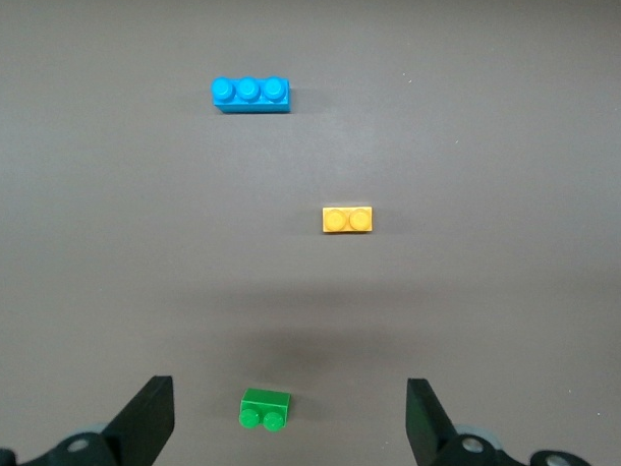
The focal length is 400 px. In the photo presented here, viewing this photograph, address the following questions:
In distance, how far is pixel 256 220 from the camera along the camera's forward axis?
54.3cm

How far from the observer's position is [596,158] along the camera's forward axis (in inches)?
20.45

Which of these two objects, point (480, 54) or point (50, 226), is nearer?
point (480, 54)

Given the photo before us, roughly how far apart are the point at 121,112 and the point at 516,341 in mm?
630

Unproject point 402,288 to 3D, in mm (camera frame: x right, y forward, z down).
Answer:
(128, 543, 77)

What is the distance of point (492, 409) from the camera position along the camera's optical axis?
55.1cm

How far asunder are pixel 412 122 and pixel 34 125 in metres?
0.516

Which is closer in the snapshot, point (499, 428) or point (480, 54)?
point (480, 54)

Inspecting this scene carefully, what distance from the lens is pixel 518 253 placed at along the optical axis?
1.748 ft

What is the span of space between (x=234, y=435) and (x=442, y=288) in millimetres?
366

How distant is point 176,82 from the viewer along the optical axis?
0.533 meters

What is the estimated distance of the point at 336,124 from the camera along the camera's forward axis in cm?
52.9

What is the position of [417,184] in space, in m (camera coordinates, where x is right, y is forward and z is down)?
(0.145, 0.531, -0.065)

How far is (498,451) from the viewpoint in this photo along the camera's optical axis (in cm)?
10.4

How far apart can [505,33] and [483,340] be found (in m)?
0.414

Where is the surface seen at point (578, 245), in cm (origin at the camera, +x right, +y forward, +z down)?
(36.7, 52.9, 1.7)

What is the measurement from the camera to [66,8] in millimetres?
531

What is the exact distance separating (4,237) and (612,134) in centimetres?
84.6

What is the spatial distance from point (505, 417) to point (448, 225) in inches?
11.38

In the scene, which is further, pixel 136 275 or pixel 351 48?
pixel 136 275

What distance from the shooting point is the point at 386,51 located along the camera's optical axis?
520 mm
